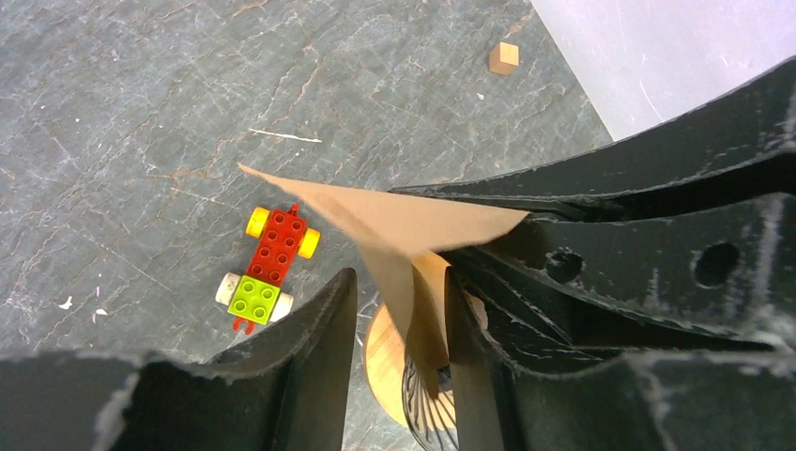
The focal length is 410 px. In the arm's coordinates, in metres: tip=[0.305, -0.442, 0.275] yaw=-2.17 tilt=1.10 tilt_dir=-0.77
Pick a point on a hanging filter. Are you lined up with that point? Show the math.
Hanging filter: at (404, 226)
Spot straight below the gripper: (315, 295)
Offset right in the image ≈ -0.009 m, ignoring height (the point only appears right of the landing spot because of the viewpoint)
Offset up in the image ≈ 0.012 m
Image right, in the arm's axes = (cos(yaw), sin(yaw)) = (cos(-2.17), sin(-2.17)) = (-0.564, -0.826)
Image up, in the arm's axes = (-sin(yaw), cos(yaw)) = (0.826, -0.564)
Move = offset right · image right + offset up · image up = -0.009 · (-0.564, -0.826) + 0.012 · (0.826, -0.564) = (0.015, 0.001) m
Goal = tip + move = (0.305, -0.442) + (0.015, 0.001) = (0.320, -0.441) m
Length of the move = √(0.015² + 0.001²) = 0.015 m
Lined up (within 0.02 m)? 0.015 < 0.02, so yes
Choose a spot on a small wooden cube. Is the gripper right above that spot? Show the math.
Small wooden cube: at (503, 58)
Spot straight below the gripper: (315, 295)
Offset right in the image ≈ 0.203 m
Offset up in the image ≈ 0.270 m
Image right, in the arm's axes = (cos(yaw), sin(yaw)) = (cos(-2.17), sin(-2.17)) = (-0.564, -0.826)
Image up, in the arm's axes = (-sin(yaw), cos(yaw)) = (0.826, -0.564)
Move = offset right · image right + offset up · image up = 0.203 · (-0.564, -0.826) + 0.270 · (0.826, -0.564) = (0.109, -0.320) m
Goal = tip + move = (0.305, -0.442) + (0.109, -0.320) = (0.414, -0.762) m
Length of the move = √(0.109² + (-0.320)²) = 0.338 m
Lined up (within 0.02 m)? 0.338 ≥ 0.02, so no
